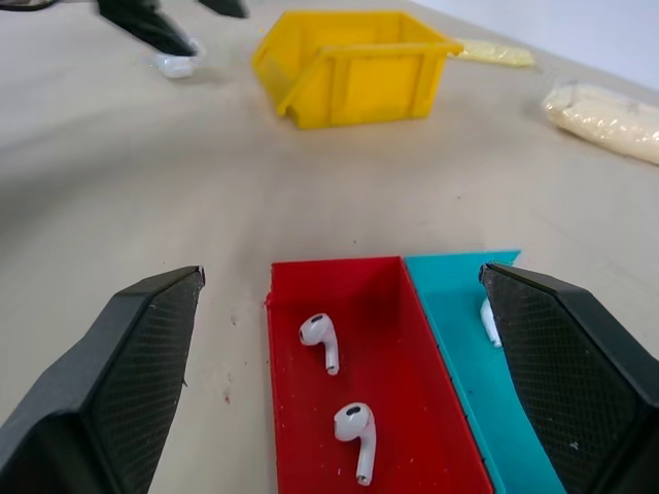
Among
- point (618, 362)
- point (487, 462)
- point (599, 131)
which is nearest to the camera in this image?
point (618, 362)

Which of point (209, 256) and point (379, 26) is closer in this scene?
point (209, 256)

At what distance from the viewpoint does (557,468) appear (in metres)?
0.070

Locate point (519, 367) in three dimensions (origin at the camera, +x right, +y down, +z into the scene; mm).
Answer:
(41, 25, 84)

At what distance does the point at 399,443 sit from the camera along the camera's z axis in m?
0.186

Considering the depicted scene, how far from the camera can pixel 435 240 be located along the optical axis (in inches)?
11.79

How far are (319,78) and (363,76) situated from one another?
0.143 ft

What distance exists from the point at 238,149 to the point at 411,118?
192 mm

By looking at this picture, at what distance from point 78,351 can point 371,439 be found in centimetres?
14.4

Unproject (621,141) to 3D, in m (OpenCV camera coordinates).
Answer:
(0.306, -0.109, 0.412)

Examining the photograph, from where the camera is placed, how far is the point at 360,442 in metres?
0.180

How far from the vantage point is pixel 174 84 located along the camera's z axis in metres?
0.450

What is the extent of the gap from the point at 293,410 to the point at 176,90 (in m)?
0.380

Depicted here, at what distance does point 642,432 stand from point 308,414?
15.9cm

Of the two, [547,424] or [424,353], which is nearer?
[547,424]

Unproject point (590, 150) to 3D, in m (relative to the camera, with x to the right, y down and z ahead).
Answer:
(0.282, -0.102, 0.424)

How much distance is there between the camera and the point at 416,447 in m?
0.184

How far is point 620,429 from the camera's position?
5.9cm

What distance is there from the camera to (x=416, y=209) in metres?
0.327

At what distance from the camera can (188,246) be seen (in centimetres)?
27.1

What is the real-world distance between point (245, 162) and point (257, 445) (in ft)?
0.784

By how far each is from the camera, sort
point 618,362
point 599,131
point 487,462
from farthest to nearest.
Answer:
point 599,131, point 487,462, point 618,362
